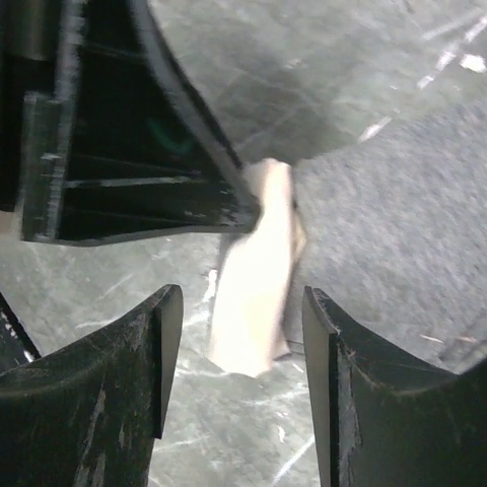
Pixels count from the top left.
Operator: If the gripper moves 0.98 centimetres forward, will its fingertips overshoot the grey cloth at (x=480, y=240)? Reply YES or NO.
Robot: NO
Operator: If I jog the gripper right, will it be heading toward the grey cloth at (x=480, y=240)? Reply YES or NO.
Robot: YES
